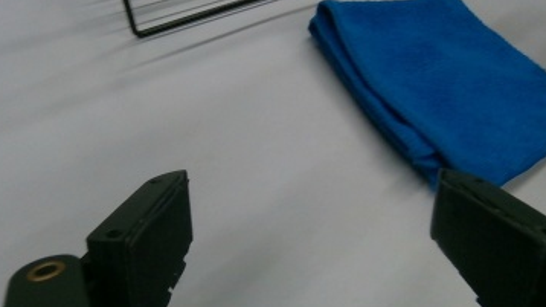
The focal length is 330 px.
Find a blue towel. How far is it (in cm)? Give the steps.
Pixel: (473, 112)
Opposite edges: (322, 3), (539, 159)
Size in pixels = √((539 - 322)² + (159 - 3)²) = 267 px
Actual size ≈ 16.9 cm
Depth = focal length · actual size / size in pixels = 330 · 16.9 / 267 = 20.9 cm
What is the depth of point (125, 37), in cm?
21.9
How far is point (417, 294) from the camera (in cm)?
15.0
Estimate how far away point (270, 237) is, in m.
0.155
